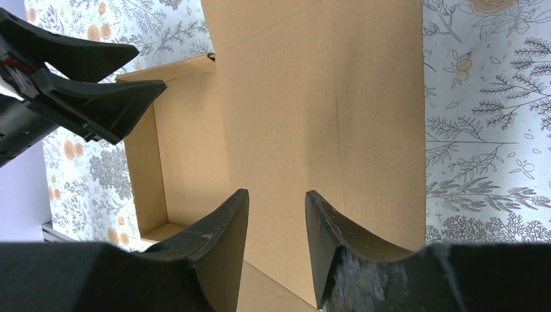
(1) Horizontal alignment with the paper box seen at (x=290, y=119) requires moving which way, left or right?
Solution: Confirmed: right.
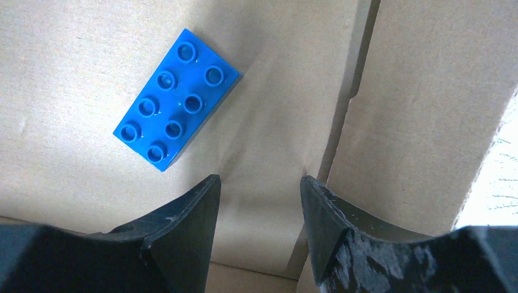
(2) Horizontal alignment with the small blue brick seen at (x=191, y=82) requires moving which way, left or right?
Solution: Confirmed: left.
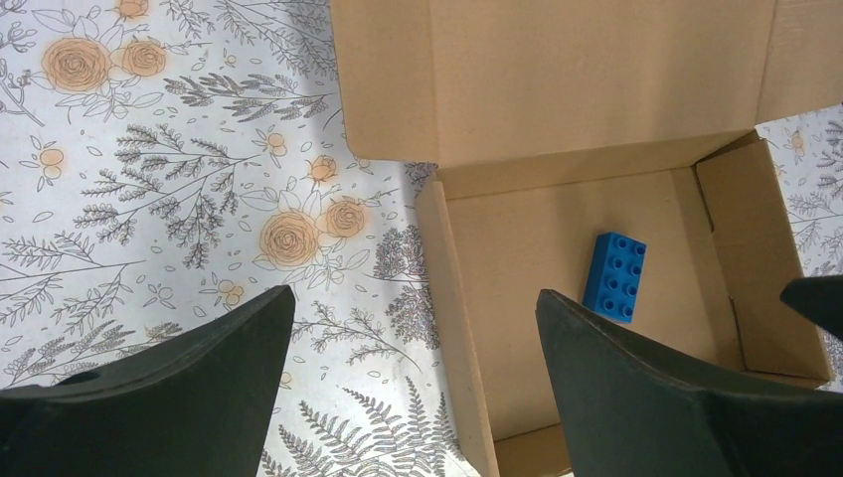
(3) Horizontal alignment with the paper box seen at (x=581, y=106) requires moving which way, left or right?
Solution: Confirmed: right.
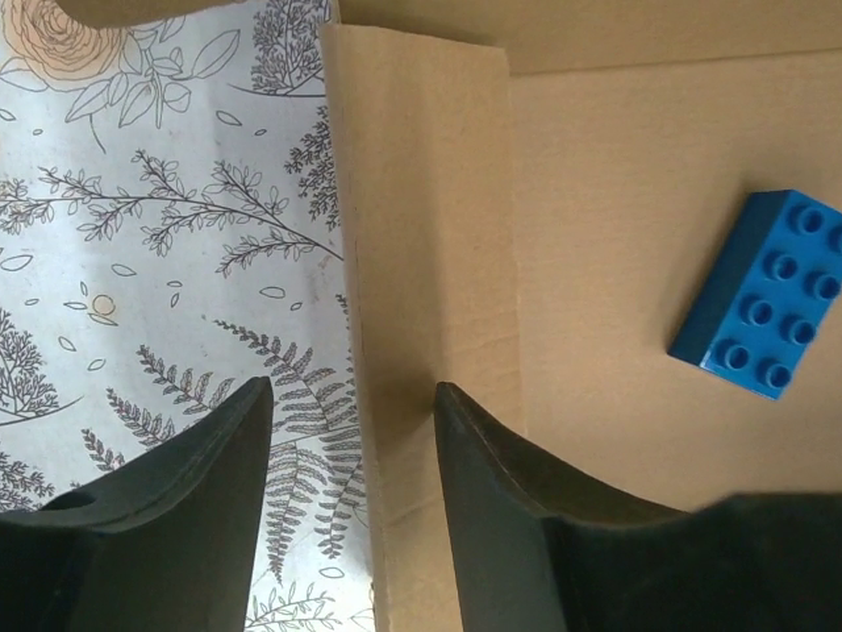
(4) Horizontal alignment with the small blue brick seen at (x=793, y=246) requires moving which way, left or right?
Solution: Confirmed: right.
